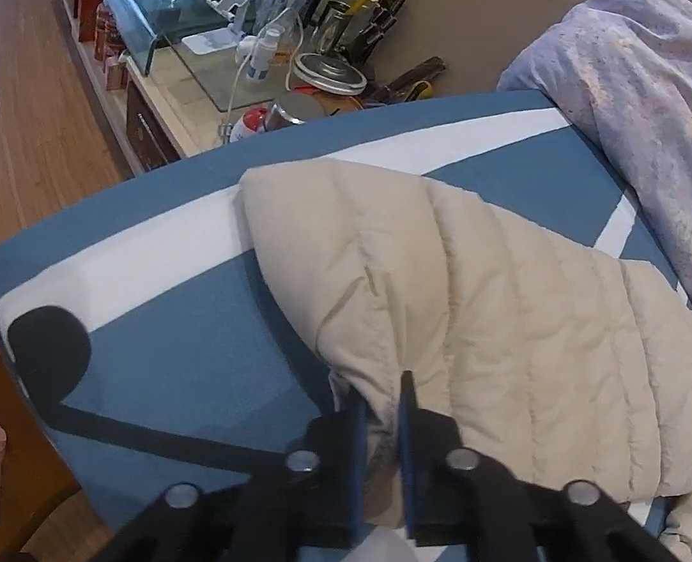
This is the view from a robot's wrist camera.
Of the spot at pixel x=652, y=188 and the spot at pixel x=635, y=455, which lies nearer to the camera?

The spot at pixel x=635, y=455

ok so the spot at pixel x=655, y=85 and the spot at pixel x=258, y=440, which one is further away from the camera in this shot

The spot at pixel x=655, y=85

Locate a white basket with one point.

Not in this picture

